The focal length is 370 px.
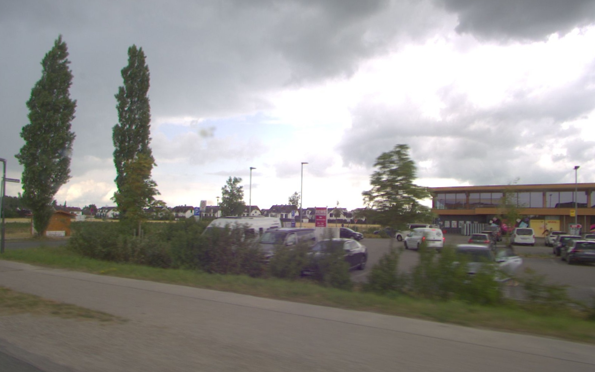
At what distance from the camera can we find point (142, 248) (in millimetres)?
16817

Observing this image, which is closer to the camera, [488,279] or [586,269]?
[488,279]

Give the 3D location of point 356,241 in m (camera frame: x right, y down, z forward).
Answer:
(6.34, 5.78, 39.67)

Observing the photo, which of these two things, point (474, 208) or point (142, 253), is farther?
point (474, 208)

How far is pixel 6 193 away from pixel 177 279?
11.5 m

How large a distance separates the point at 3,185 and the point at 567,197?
8137cm

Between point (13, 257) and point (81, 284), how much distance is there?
8145 millimetres

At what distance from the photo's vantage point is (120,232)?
17407 mm

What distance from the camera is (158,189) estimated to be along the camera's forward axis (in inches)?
762

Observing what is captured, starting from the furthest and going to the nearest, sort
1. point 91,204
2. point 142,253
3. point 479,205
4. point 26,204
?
point 479,205
point 91,204
point 26,204
point 142,253

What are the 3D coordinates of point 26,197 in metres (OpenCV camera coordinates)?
(-20.55, 0.87, 28.27)

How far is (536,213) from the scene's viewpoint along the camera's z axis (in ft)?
178

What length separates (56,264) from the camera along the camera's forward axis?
1281cm

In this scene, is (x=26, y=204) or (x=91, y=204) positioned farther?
(x=91, y=204)

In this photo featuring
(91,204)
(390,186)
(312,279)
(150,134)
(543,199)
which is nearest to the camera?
(390,186)

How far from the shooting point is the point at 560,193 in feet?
197

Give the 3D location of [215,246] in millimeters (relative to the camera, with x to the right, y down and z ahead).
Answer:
(-2886, 2078, 13092)

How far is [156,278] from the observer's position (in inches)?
395

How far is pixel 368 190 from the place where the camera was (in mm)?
12415

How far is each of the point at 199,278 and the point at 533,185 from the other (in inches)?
2539

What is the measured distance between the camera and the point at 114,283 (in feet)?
30.8

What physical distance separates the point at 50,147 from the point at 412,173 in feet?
91.7

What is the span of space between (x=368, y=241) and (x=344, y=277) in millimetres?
29445
